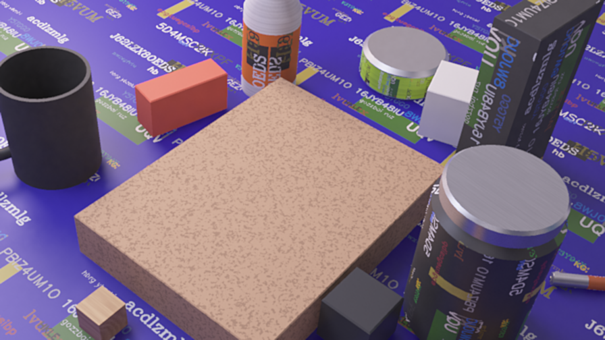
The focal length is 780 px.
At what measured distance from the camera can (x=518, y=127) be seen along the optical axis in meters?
0.606

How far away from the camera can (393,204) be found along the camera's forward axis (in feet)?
1.945

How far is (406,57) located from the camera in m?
0.749

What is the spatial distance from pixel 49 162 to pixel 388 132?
11.83 inches

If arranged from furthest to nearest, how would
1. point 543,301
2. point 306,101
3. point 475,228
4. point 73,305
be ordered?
point 306,101, point 543,301, point 73,305, point 475,228

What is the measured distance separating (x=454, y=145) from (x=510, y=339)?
0.228 m

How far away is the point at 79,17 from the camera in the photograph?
81.7cm

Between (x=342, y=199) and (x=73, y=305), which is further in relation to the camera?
(x=342, y=199)

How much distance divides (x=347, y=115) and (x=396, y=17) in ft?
0.801

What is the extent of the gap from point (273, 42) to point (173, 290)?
10.52 inches

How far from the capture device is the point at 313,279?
533 mm

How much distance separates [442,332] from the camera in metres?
0.524

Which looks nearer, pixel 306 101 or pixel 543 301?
pixel 543 301

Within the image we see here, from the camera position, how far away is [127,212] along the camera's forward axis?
56.5 centimetres

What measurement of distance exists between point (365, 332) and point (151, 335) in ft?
0.490

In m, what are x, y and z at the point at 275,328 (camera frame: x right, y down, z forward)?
(-0.018, 0.102, 0.502)

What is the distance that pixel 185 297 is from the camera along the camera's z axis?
51.4cm

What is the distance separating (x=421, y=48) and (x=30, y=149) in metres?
0.379

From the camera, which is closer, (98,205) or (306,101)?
(98,205)

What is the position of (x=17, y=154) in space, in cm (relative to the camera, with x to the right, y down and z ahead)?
(-22.5, -1.3, 61.3)

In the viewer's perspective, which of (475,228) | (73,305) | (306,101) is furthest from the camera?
(306,101)

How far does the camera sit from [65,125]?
593mm

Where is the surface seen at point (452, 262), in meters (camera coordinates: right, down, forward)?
(0.093, 0.057, 0.482)
